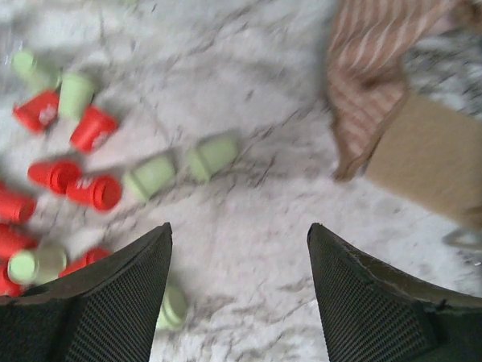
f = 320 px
hand lateral shift for the red pod near (36, 114) ... left by 206 mm
the red pod near (36, 114) forward distance from tips along the gripper's pointing direction ... 184 mm
